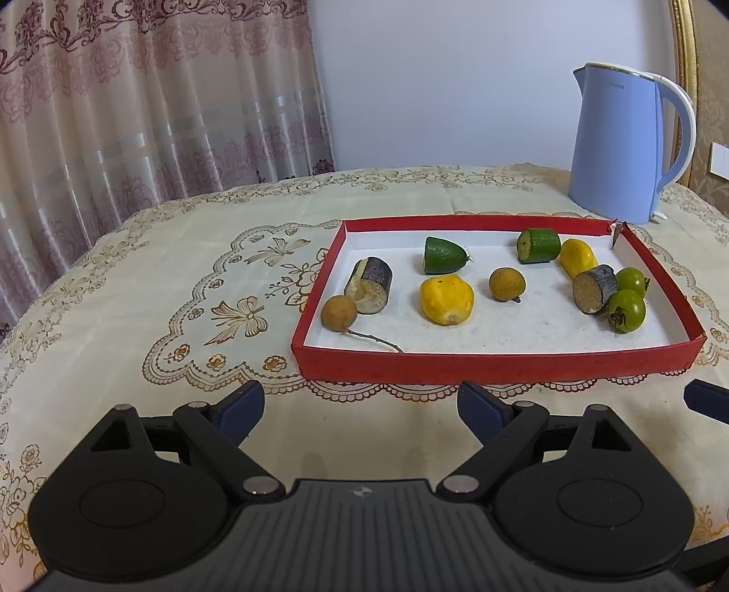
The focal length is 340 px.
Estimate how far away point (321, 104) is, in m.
1.179
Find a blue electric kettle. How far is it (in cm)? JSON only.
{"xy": [618, 179], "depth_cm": 35.7}
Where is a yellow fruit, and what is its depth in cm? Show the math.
Pixel: (446, 297)
Edge pixels: (444, 276), (450, 325)
Size in pixels = √((450 − 444)² + (325 − 276)²) = 49 px
True size ≈ 3.9 cm
Depth = focal length × true size / size in pixels = 340 × 3.9 / 49 = 27.1 cm
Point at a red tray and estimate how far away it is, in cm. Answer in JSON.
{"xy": [355, 362], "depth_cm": 20.9}
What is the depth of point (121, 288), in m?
0.377
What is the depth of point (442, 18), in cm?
82.3
